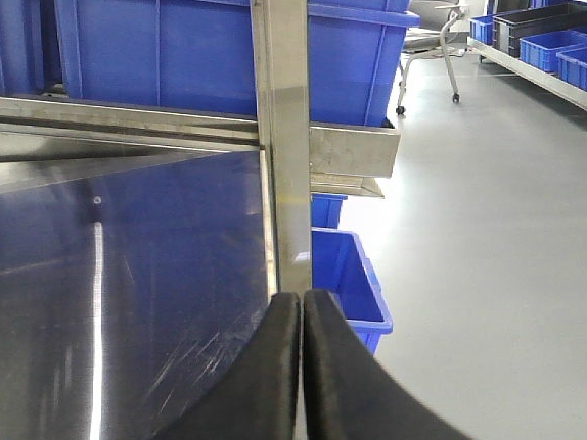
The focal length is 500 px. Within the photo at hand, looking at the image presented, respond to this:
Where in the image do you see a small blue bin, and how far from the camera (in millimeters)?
(351, 279), 1159 millimeters

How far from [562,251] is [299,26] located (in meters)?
1.599

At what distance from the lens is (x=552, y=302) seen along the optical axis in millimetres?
1550

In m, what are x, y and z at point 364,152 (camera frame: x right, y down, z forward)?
(0.096, -0.092, 0.683)

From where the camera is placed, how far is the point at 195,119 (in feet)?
2.111

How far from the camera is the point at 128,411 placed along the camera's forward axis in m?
0.289

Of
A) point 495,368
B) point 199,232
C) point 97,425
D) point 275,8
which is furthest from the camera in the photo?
point 495,368

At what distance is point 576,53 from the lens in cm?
293.6

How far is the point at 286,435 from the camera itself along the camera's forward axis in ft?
0.228

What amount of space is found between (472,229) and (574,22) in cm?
231.5

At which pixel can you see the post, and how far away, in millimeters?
(279, 128), 605 millimeters

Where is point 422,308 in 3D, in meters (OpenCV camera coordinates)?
(0.389, 0.268, 1.534)

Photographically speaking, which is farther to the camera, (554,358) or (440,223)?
(440,223)

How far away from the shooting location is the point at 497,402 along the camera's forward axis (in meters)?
1.227

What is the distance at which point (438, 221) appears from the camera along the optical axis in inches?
78.98

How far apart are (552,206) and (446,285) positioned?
0.775m

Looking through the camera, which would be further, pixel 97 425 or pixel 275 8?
pixel 275 8

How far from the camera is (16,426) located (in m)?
0.281

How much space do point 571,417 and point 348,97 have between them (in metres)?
0.975
